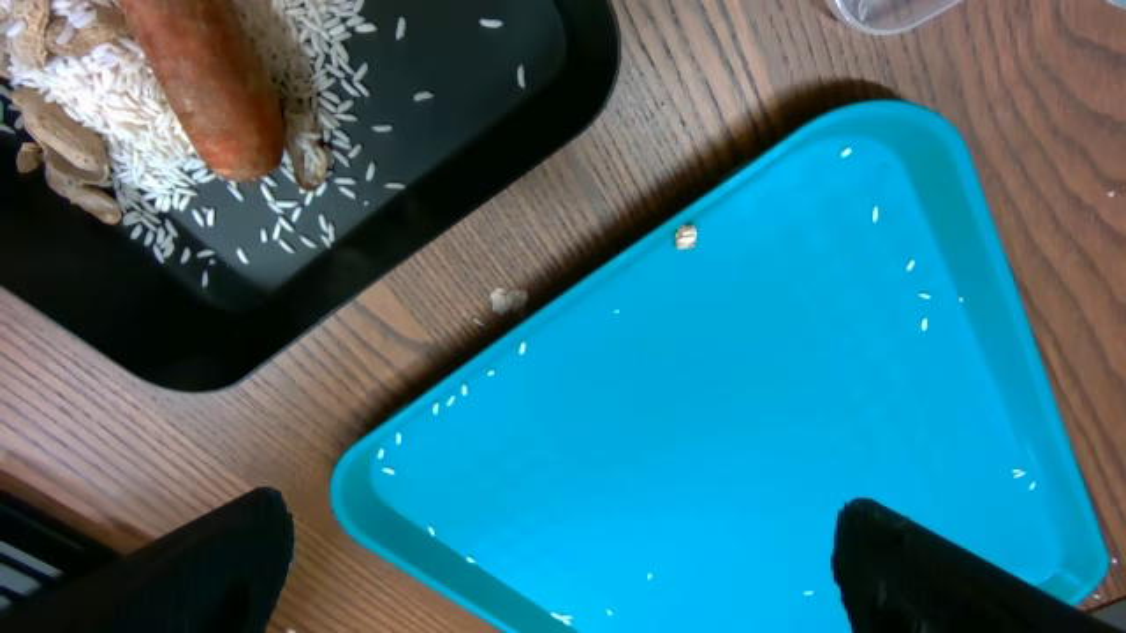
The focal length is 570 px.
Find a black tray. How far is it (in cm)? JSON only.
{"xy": [185, 333], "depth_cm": 20.4}
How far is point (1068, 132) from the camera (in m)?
0.22
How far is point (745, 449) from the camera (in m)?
0.29
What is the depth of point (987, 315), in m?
0.25
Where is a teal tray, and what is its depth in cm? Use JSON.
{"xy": [630, 463], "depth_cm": 28.2}
